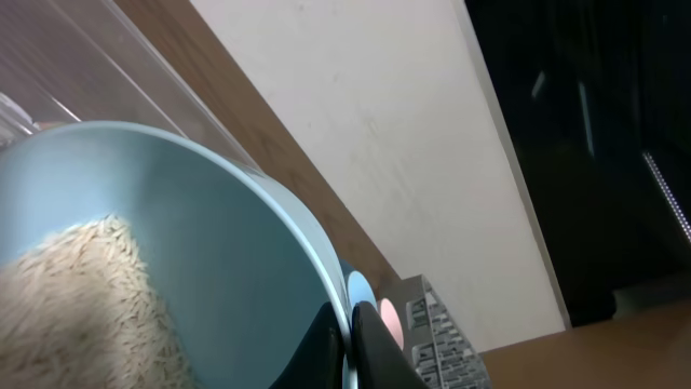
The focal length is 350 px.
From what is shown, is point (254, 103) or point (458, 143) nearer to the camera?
point (254, 103)

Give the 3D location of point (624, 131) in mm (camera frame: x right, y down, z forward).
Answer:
(568, -131, 714)

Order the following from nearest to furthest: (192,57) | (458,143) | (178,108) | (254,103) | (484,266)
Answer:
(178,108) → (192,57) → (254,103) → (458,143) → (484,266)

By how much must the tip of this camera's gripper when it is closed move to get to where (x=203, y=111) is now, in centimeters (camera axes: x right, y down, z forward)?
(-12.2, -10.4, 20.1)

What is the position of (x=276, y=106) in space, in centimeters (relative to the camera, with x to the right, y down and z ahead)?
(-13.2, -16.4, 64.8)

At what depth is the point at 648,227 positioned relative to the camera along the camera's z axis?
881 millimetres

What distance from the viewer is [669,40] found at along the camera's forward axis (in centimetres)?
60.4

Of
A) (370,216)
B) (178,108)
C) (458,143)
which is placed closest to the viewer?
(178,108)

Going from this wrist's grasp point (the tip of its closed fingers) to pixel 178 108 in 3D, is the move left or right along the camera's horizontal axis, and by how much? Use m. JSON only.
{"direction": "left", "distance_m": 0.141}

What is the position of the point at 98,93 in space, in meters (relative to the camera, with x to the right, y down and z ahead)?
(-0.196, -0.080, 0.273)

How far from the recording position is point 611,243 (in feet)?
2.981

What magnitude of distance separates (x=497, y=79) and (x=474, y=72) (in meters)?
0.053

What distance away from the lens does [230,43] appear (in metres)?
0.578

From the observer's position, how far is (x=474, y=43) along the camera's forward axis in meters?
0.587

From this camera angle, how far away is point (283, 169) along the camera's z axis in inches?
23.84

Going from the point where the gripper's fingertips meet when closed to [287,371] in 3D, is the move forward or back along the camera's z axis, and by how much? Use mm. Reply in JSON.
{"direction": "back", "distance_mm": 36}

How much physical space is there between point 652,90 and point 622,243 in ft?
1.428

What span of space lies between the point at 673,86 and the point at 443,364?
2.228 ft

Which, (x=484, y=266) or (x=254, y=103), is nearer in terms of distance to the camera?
(x=254, y=103)

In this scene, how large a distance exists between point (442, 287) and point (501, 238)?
0.224 m

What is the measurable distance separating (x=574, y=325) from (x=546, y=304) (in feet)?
0.587

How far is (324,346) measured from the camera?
0.068 meters

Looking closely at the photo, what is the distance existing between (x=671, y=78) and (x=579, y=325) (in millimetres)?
799

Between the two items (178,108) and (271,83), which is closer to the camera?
(178,108)

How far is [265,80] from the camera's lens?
617 millimetres

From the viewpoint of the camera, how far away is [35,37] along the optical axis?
24.7 cm

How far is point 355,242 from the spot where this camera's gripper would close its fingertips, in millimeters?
679
